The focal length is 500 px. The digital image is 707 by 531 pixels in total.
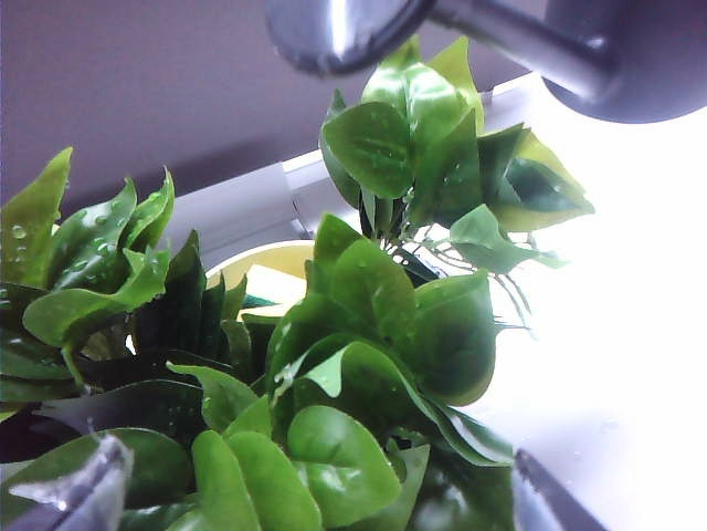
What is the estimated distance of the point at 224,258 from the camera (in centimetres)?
53.1

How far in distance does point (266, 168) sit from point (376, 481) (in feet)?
1.51

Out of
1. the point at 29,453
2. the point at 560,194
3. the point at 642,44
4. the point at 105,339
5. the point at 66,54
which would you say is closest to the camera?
the point at 29,453

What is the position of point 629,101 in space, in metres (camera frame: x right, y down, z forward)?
(0.161, -0.100, 0.306)

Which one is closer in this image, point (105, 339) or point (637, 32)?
point (105, 339)

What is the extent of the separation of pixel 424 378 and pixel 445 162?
0.10 metres

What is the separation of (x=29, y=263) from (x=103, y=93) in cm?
29.1

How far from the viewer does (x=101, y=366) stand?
0.21 metres

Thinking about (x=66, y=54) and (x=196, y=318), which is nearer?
(x=196, y=318)

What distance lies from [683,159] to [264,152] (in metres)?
0.49

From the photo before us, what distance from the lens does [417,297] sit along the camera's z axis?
19.0 centimetres

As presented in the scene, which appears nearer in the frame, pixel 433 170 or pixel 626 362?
pixel 433 170

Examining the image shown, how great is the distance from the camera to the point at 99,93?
43.3cm

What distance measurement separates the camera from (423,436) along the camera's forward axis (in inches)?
6.85

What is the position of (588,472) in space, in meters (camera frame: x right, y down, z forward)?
(0.169, 0.154, 0.378)

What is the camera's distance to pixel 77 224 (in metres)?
0.22

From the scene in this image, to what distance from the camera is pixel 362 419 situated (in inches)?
6.61

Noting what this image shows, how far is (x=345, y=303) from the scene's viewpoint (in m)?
0.17

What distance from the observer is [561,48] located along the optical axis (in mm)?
265

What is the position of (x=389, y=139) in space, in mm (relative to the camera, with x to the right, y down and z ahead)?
(13, -61, 243)

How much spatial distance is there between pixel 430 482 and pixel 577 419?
0.28m

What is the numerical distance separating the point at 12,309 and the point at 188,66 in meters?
0.33

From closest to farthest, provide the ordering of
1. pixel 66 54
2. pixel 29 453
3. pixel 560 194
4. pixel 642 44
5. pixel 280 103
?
pixel 29 453 < pixel 560 194 < pixel 642 44 < pixel 66 54 < pixel 280 103
